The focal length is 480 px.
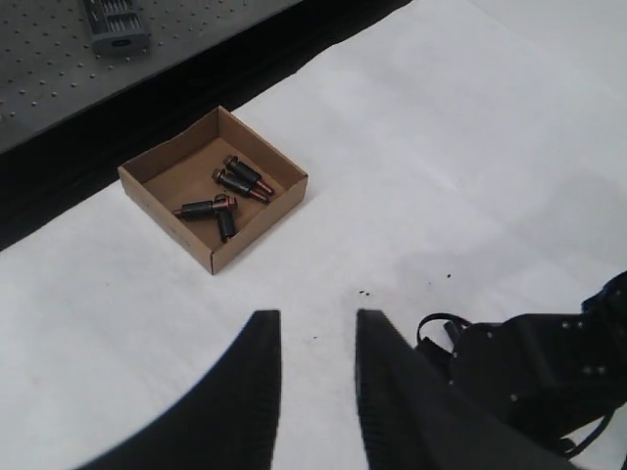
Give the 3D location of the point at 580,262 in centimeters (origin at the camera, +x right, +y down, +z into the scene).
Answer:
(32.8, 6.0, 60.1)

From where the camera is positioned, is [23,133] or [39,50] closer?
[23,133]

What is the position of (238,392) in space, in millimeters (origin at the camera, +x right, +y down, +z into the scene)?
(-12, 29, 80)

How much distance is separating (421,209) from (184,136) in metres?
0.307

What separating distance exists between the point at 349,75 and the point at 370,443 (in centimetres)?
68.5

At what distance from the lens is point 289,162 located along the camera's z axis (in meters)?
0.566

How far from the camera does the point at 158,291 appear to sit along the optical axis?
512 millimetres

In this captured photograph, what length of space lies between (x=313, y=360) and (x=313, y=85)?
403 millimetres

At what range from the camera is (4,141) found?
1.707ft

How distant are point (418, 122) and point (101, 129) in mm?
425

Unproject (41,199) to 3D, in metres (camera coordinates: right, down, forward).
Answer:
(-0.314, -0.017, 0.562)

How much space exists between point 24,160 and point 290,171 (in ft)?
0.965

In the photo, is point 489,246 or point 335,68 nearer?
point 489,246

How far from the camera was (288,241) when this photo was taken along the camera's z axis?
56.5 centimetres

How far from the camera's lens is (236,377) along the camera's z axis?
3.33 inches

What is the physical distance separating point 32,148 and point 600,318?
55.8 centimetres

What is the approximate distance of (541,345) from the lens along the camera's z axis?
0.962ft

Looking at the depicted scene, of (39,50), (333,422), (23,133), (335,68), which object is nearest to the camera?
(333,422)

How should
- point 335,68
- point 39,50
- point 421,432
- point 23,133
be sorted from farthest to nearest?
point 335,68 → point 39,50 → point 23,133 → point 421,432

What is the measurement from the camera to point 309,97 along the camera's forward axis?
69.8cm

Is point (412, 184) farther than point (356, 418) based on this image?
Yes

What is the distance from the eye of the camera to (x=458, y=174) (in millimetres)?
656

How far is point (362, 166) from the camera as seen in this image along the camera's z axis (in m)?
0.641
